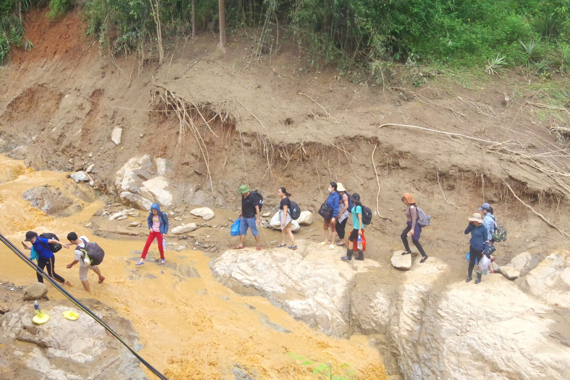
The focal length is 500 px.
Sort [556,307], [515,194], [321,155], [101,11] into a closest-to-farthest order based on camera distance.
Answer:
[556,307] → [515,194] → [321,155] → [101,11]

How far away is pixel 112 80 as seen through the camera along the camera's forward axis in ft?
46.6

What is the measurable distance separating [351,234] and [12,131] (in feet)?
37.3

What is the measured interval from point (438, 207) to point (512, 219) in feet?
4.30

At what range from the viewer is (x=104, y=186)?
1256cm

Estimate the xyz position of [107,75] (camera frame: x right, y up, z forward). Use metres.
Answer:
(-5.15, 3.34, 14.42)

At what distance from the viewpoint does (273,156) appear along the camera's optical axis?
1109cm

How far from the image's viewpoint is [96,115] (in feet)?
45.6

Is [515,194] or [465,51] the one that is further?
[465,51]

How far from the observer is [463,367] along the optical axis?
6831mm

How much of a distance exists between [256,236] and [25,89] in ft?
33.4

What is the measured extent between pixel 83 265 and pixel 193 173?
15.0ft

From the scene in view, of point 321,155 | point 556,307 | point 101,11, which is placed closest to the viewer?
point 556,307

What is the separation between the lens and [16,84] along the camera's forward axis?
15.6 metres

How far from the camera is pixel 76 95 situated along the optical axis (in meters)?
14.5

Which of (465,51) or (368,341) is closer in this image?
(368,341)

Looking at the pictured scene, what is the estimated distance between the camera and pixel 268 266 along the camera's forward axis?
8.96 m

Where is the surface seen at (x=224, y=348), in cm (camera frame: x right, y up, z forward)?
(-86, -227, 725)

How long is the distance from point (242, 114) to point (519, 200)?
6.20 meters

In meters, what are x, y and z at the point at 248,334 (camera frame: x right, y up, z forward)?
(-0.55, -2.18, 7.61)

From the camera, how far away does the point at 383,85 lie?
38.6 feet

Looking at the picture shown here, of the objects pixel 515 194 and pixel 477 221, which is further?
pixel 515 194

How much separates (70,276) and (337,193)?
186 inches
